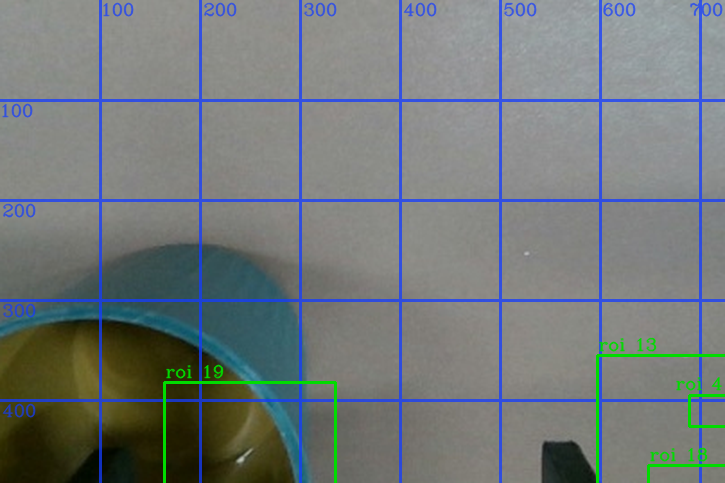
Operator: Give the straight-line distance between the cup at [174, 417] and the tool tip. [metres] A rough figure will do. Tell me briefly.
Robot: Looks like 0.08 metres.
